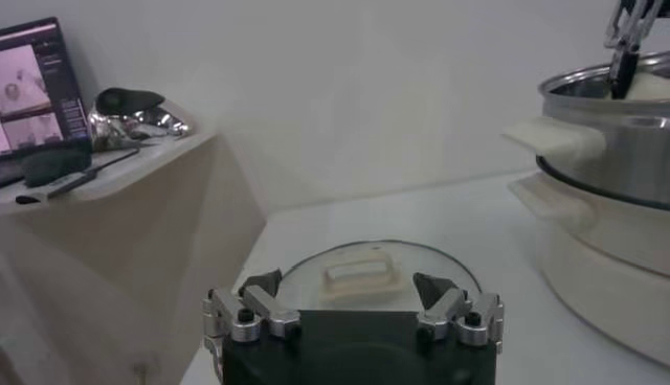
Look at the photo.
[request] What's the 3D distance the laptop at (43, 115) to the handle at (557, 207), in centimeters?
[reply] Straight line: 89.9 centimeters.
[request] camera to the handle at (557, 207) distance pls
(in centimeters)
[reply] I'd say 29.3 centimeters.
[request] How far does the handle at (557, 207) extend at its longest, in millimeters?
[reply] close to 81 millimeters
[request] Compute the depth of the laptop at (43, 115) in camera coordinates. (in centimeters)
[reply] It's 69.4 centimeters away.
